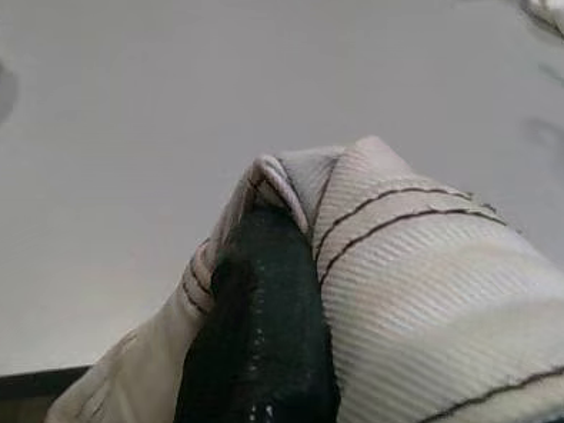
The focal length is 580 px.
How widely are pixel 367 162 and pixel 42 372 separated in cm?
19.0

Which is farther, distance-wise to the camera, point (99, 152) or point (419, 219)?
point (99, 152)

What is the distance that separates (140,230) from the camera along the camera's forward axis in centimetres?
28.3

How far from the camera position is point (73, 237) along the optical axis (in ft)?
0.93

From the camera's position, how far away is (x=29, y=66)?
1.418ft

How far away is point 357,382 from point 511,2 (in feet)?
1.61

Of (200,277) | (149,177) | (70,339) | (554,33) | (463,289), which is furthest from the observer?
(554,33)

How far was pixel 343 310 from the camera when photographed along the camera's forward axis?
63mm

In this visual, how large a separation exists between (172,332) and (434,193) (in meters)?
0.05

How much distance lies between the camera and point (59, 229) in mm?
287

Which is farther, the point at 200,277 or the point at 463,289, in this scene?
the point at 200,277

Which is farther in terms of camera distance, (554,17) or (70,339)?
(554,17)

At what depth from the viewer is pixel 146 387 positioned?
0.331 ft

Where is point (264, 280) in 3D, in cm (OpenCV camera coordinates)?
(-0.2, 0.8, 6.6)

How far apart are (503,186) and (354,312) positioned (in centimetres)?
25.4

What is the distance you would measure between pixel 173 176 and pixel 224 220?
22.2 centimetres

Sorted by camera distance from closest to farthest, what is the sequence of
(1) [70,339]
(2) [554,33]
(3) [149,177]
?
(1) [70,339] < (3) [149,177] < (2) [554,33]

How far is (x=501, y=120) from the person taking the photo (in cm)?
33.8

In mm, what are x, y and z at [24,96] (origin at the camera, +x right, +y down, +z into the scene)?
(-179, -80, 396)

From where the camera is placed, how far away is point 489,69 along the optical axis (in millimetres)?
387

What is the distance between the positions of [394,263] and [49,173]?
298mm

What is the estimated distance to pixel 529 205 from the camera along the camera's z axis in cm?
28.2

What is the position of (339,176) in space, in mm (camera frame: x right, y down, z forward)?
(8, -5, 84)
